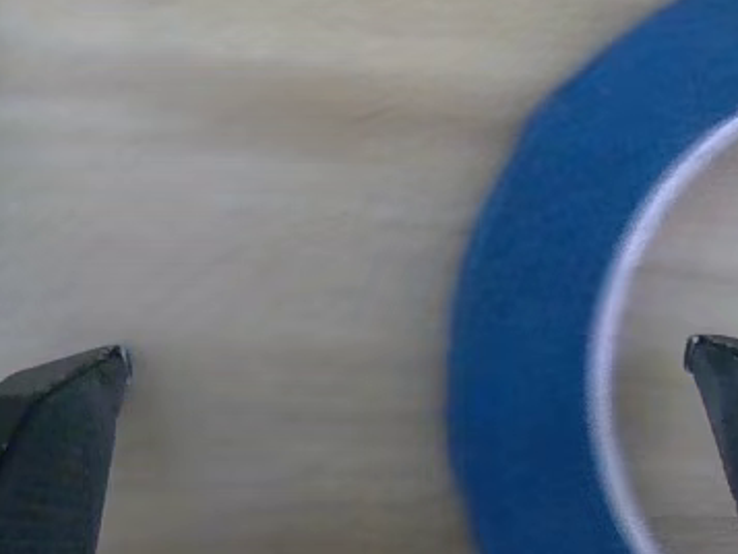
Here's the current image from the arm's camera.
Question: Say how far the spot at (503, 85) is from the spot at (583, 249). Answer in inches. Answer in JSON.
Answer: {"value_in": 1.0}

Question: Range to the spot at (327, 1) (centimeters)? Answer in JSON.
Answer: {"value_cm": 11.5}

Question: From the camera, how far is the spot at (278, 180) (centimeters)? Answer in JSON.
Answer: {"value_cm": 11.2}

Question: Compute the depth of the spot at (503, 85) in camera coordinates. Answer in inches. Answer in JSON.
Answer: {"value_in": 4.6}

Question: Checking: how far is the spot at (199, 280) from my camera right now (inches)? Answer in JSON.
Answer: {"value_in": 4.3}

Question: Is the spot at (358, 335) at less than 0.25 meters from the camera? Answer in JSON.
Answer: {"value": true}

